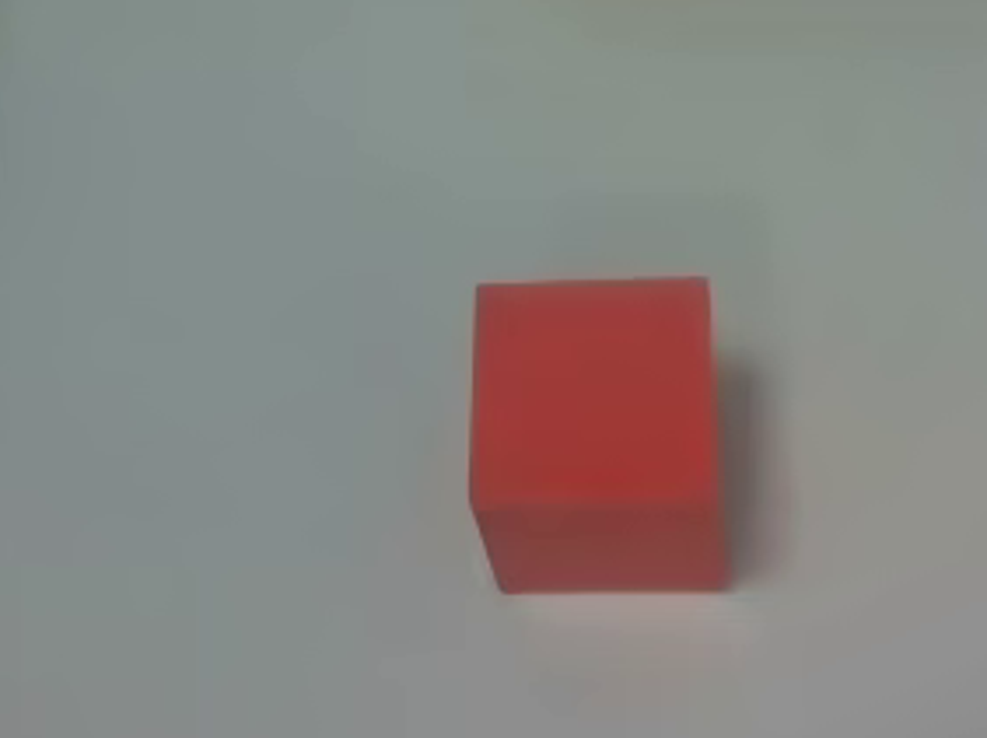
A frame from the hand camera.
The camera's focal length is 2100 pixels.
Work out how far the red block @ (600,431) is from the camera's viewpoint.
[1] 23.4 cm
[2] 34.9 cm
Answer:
[2]
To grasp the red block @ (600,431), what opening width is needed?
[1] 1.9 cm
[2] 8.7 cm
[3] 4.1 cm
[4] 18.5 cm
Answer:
[3]
